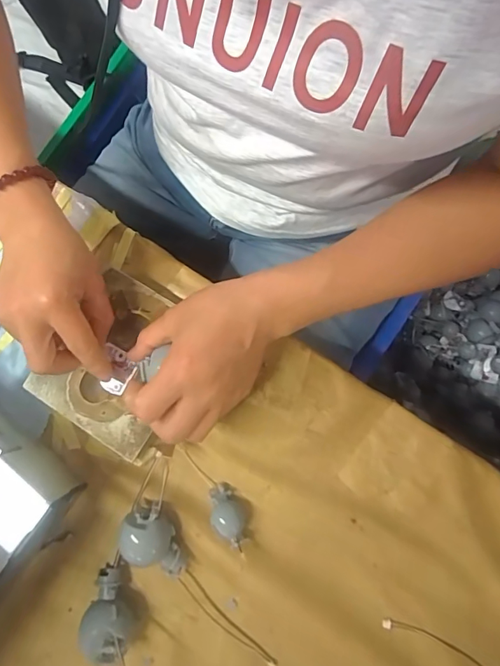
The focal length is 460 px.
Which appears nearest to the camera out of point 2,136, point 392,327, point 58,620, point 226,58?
point 226,58

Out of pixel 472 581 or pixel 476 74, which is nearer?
pixel 476 74

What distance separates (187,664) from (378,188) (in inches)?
14.54

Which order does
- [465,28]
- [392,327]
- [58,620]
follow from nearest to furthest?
[465,28]
[58,620]
[392,327]

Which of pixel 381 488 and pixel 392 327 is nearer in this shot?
pixel 381 488

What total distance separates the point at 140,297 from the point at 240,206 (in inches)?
4.79

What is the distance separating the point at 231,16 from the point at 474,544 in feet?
1.256

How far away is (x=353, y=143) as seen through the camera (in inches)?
8.70

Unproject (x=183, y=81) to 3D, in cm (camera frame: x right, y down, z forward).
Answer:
(-3.6, -13.7, 23.0)

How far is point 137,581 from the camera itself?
35.8cm

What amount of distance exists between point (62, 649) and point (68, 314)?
25.0 centimetres

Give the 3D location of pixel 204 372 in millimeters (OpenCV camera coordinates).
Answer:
(-29, 22, 286)

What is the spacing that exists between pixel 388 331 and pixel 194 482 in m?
0.278

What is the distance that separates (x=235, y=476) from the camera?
1.211ft

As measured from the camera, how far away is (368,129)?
0.680 feet

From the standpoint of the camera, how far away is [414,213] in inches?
12.25

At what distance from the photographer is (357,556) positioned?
1.207 ft

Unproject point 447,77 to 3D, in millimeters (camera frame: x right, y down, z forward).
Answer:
(76, -99, 176)

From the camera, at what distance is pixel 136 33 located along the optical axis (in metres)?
0.214

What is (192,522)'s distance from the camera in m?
0.360

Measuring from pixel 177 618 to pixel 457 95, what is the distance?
372 millimetres

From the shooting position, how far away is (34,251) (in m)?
0.283

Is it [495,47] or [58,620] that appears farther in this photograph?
[58,620]
